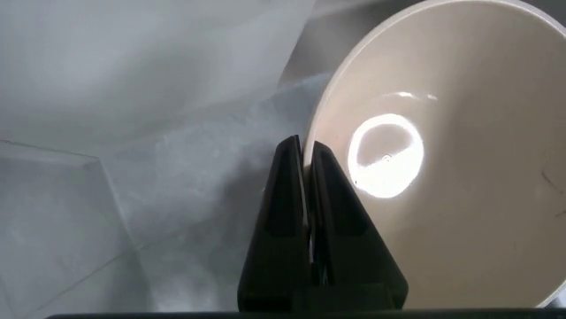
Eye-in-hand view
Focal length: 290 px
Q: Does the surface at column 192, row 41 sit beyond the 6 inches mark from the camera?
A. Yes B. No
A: A
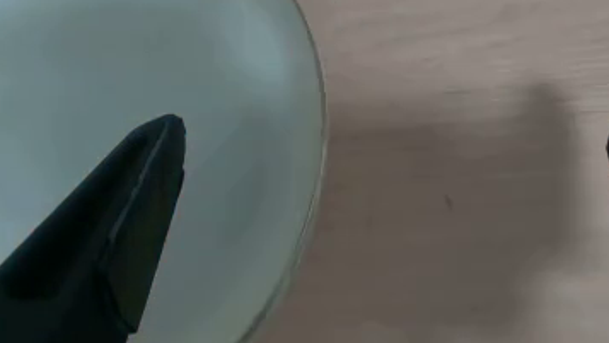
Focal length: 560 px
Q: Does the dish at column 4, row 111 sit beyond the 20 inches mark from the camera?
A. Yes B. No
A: B
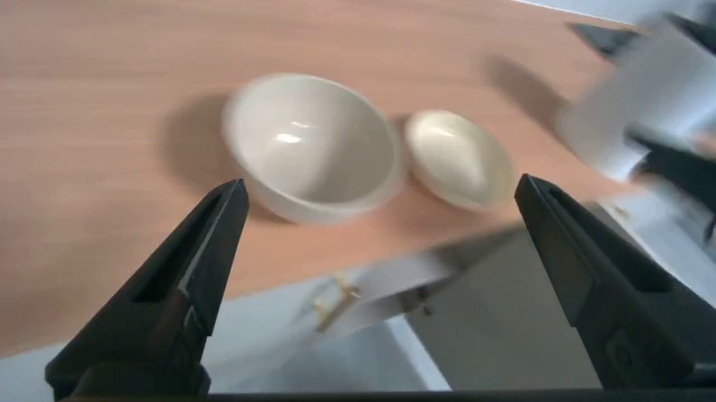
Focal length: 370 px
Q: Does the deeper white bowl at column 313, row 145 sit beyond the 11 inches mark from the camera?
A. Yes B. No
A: A
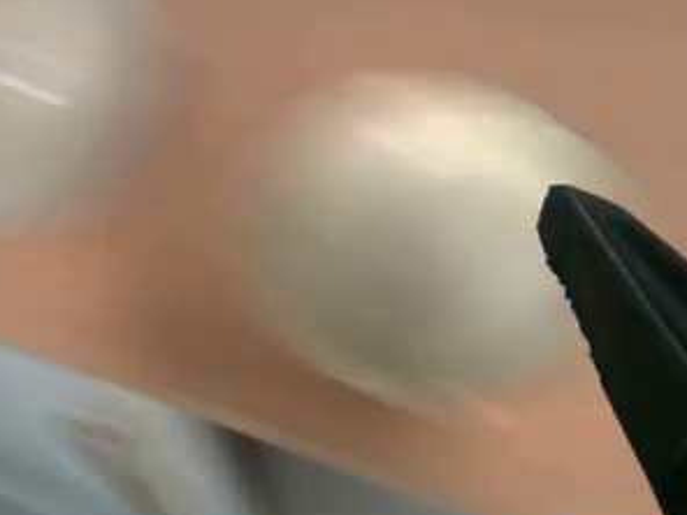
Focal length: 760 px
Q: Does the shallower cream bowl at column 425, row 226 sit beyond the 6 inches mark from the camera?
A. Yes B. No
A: A
